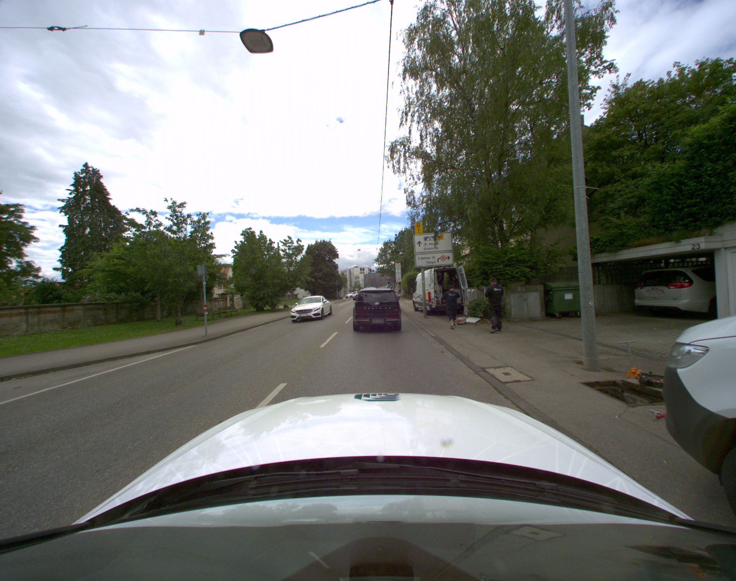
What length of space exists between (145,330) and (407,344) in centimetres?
1332

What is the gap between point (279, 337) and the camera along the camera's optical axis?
9926 millimetres

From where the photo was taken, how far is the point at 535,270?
38.8 feet

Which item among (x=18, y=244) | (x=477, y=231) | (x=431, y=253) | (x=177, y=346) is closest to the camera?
(x=177, y=346)

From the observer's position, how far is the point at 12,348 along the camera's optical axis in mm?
9255

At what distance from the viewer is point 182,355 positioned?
7.87 meters

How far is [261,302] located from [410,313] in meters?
14.1

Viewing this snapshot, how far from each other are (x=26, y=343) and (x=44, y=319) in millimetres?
4045

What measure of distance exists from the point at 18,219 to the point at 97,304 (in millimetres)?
30418

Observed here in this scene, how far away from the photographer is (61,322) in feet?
45.5

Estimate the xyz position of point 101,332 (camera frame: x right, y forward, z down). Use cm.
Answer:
(-1276, 1294, 202)

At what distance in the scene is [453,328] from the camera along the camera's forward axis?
1015 centimetres

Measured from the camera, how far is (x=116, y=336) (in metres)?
11.3

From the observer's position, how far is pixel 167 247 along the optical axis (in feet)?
45.0

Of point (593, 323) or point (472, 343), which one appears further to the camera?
point (472, 343)

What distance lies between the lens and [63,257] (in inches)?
1370

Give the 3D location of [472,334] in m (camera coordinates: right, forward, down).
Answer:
(3.15, 8.74, 1.44)

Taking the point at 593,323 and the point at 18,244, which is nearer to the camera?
the point at 593,323

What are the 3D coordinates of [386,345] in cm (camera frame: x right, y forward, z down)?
(38, 778, 157)

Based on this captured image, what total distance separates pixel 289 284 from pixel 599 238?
2313cm

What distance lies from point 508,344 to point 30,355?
44.7 ft

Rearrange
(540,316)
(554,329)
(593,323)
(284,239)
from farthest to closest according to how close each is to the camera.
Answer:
(284,239) > (540,316) > (554,329) > (593,323)

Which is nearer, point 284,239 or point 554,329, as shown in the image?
point 554,329
